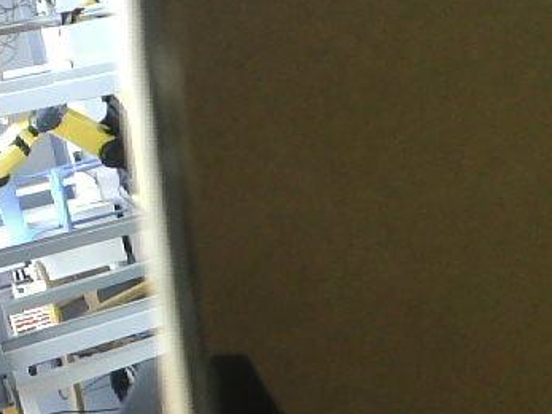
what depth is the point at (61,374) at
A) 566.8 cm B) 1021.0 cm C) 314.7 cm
C
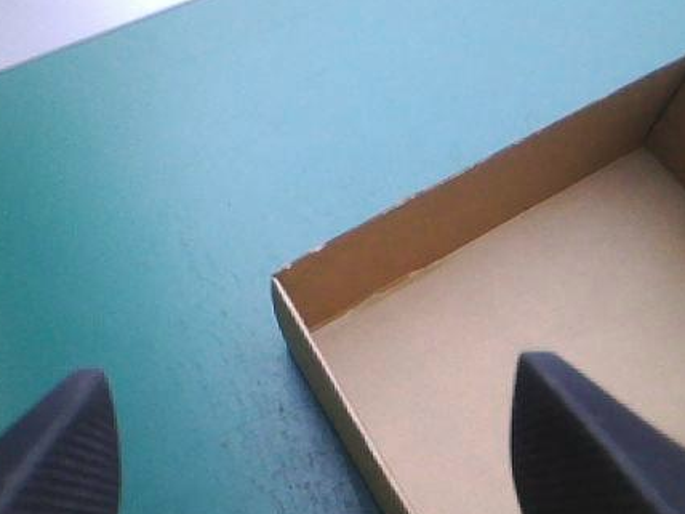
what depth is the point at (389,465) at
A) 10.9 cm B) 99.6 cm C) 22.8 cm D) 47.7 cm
D
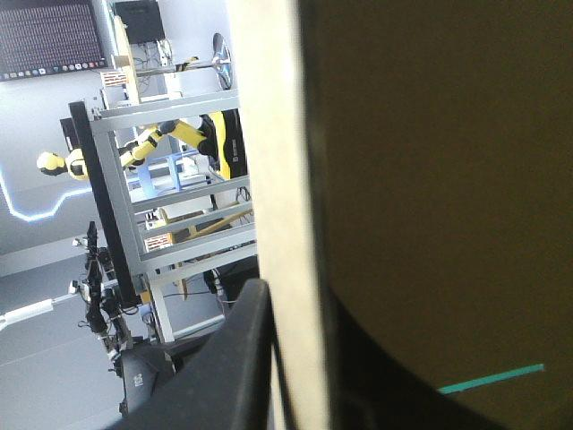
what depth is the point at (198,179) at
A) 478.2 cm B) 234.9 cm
A
